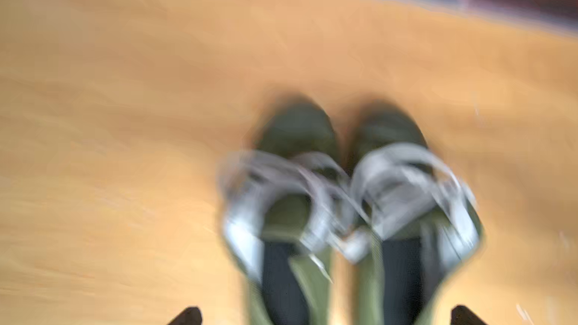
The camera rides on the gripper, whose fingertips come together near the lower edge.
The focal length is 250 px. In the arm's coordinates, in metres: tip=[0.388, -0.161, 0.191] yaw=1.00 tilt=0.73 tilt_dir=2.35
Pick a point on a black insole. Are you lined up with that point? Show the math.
Black insole: at (285, 301)
Spot straight below the gripper: (289, 273)
Offset right in the picture ≈ -0.003 m
Offset up in the picture ≈ -0.022 m
Picture right, in the arm's axes = (cos(yaw), sin(yaw)) = (cos(1.00), sin(1.00)) = (0.540, 0.841)
Picture up, in the arm's axes = (-sin(yaw), cos(yaw)) = (-0.841, 0.540)
Move = offset right × picture right + offset up × picture up = -0.003 × (0.540, 0.841) + (-0.022) × (-0.841, 0.540) = (0.017, -0.014) m
Goal = tip + move = (0.388, -0.161) + (0.017, -0.014) = (0.405, -0.175) m
Length of the move = √(0.017² + (-0.014)²) = 0.022 m
Lined up (within 0.02 m)? 0.022 ≥ 0.02, so no
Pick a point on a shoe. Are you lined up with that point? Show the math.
Shoe: at (295, 268)
Spot straight below the gripper: (289, 273)
Offset right in the picture ≈ 0.005 m
Offset up in the picture ≈ 0.004 m
Picture right, in the arm's axes = (cos(yaw), sin(yaw)) = (cos(1.00), sin(1.00)) = (0.540, 0.841)
Picture up, in the arm's axes = (-sin(yaw), cos(yaw)) = (-0.841, 0.540)
Move = offset right × picture right + offset up × picture up = 0.005 × (0.540, 0.841) + 0.004 × (-0.841, 0.540) = (-0.001, 0.006) m
Goal = tip + move = (0.388, -0.161) + (-0.001, 0.006) = (0.387, -0.155) m
Length of the move = √((-0.001)² + 0.006²) = 0.006 m
Lined up (within 0.02 m)? 0.006 < 0.02, so yes
